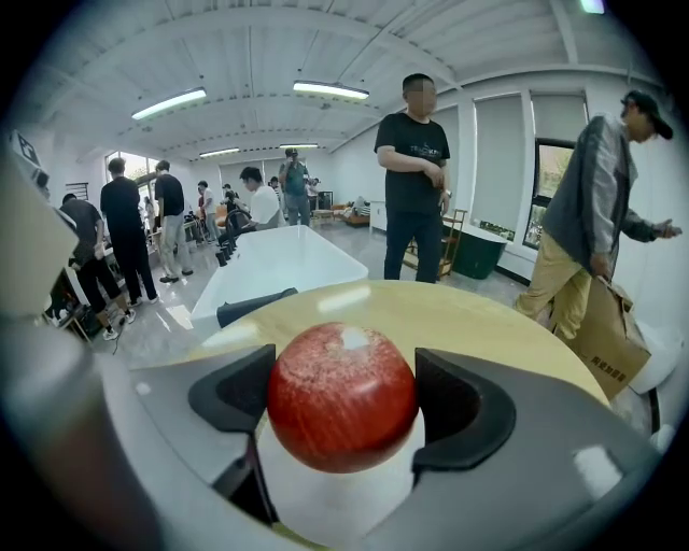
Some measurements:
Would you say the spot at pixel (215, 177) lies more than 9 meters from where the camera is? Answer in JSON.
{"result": false}
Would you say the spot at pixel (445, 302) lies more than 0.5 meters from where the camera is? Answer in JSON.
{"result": false}
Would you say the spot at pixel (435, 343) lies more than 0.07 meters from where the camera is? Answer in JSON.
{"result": true}
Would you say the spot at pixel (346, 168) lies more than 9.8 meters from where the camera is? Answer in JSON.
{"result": false}
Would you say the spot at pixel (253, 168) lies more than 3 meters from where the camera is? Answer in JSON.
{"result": false}
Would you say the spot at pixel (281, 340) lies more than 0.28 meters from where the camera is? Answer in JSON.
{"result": false}
